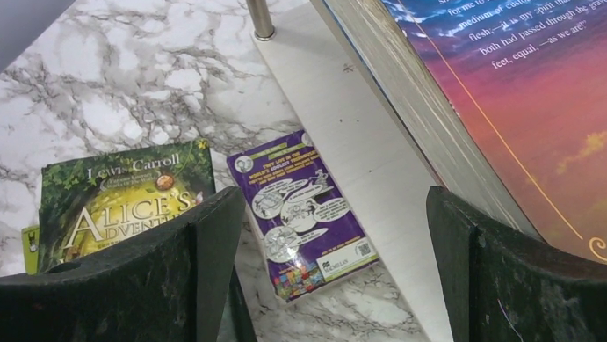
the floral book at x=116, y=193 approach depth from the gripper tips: 11.5 cm
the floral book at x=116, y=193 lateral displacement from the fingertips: Left 21.3 cm
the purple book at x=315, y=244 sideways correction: Left 3.3 cm
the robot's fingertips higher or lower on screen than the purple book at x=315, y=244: Higher
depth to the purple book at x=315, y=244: 44.8 cm
